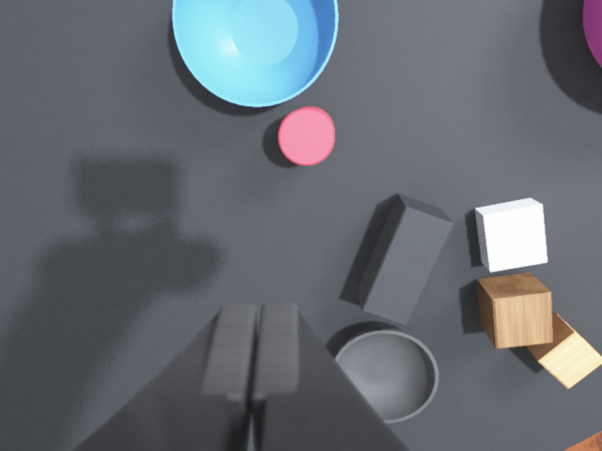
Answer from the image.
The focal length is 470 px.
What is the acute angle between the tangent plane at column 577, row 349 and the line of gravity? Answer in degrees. 90
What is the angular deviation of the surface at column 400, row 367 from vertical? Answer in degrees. 90
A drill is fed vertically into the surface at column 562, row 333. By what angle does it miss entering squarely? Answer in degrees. 90
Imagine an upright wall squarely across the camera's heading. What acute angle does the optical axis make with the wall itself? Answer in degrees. 17
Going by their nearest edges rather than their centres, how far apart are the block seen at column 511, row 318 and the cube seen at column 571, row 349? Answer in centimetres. 1
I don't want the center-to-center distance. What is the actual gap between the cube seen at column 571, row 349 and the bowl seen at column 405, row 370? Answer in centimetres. 8
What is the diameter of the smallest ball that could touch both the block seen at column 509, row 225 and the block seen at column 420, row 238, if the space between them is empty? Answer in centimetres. 3
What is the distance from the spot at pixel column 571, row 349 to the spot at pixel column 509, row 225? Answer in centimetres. 11
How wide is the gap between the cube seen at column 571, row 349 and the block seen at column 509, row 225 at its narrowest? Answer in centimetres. 6
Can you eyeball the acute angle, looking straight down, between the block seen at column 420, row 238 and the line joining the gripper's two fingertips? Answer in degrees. 70
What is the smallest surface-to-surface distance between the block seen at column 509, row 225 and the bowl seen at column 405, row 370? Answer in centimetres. 8
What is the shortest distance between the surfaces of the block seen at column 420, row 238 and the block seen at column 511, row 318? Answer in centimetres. 5
